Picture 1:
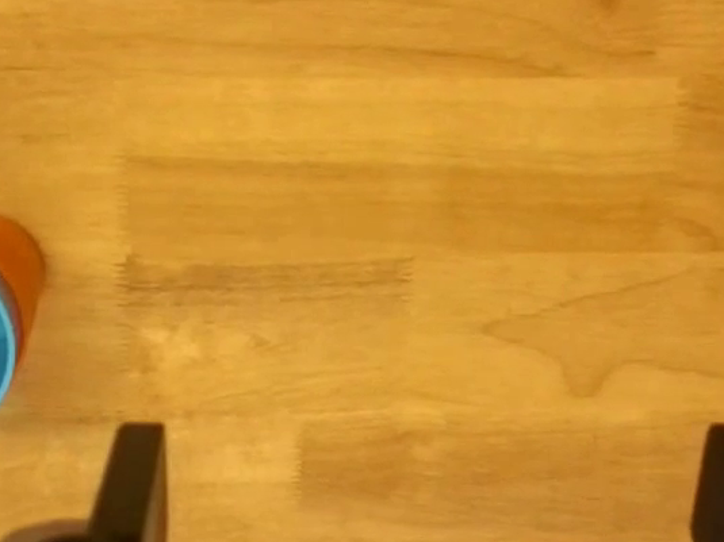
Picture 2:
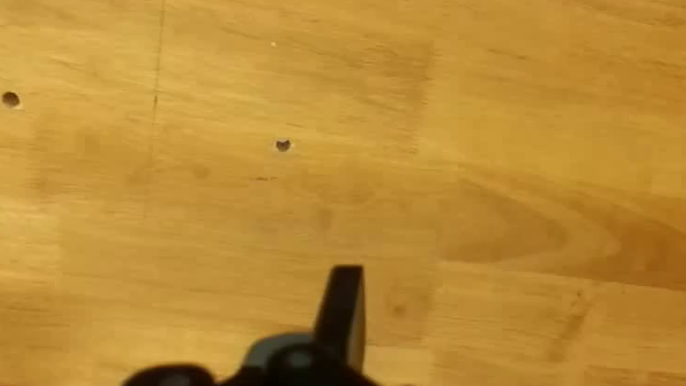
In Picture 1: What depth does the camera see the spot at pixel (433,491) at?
~19.1 inches

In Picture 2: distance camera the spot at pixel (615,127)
~18.0 inches

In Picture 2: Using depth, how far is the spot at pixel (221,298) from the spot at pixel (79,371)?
~4.4 inches

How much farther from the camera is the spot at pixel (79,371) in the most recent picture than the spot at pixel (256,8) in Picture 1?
3.3 inches

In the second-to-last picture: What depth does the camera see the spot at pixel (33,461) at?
~18.4 inches

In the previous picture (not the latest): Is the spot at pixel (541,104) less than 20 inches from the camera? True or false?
true

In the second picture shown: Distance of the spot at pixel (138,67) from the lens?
~16.9 inches

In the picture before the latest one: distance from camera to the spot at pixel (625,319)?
~18.5 inches

